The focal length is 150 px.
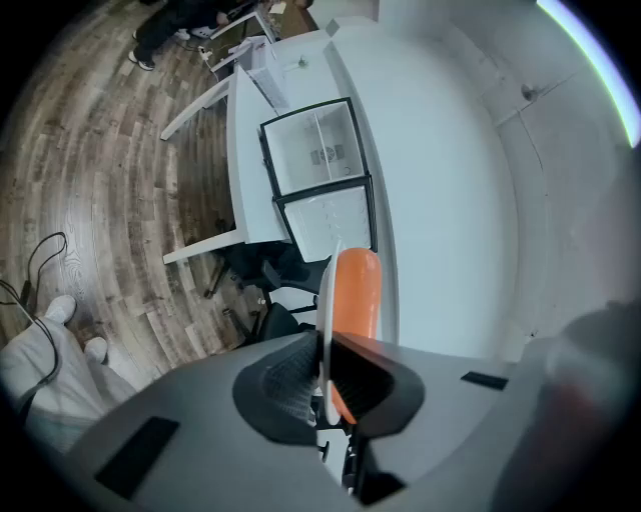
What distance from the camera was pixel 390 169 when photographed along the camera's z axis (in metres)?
1.132

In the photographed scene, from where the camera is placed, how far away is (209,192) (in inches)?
42.52

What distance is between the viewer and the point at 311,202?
0.686 meters

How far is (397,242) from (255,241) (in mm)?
1157

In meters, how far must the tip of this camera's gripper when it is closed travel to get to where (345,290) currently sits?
0.032

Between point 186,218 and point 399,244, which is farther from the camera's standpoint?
point 399,244

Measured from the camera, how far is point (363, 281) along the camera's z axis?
125 mm

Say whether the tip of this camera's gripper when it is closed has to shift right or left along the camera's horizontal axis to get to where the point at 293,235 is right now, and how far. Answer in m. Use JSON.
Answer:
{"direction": "left", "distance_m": 0.145}

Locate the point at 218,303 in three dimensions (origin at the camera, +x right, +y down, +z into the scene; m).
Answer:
(-0.833, 0.377, 1.070)

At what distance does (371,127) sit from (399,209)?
32.32 inches

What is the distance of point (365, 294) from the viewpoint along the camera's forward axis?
12.4 centimetres

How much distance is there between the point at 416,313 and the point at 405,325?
0.582 ft

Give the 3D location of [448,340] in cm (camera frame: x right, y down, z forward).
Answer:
(158.3, 103.9, 141.3)

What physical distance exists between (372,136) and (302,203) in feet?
3.605

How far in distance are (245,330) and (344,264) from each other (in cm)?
137.2

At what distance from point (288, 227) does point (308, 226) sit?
0.103 meters

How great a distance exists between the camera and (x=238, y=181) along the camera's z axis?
483 mm

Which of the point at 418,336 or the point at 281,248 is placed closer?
the point at 281,248

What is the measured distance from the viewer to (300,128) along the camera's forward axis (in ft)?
2.298

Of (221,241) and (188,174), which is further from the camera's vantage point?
(188,174)

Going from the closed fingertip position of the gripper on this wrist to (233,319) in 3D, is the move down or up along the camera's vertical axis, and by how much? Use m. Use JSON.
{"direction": "down", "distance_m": 0.480}

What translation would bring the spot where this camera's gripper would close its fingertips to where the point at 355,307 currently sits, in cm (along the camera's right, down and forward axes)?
(2.1, -1.1, 1.2)

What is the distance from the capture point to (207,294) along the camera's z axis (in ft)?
3.231

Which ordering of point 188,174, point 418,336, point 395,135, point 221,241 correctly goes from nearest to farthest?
1. point 221,241
2. point 188,174
3. point 395,135
4. point 418,336

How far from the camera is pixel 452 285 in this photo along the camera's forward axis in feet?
4.132

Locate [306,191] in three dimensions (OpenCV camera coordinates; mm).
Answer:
(-65, -307, 666)

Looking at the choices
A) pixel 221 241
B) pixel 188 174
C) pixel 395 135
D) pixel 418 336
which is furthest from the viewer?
pixel 418 336
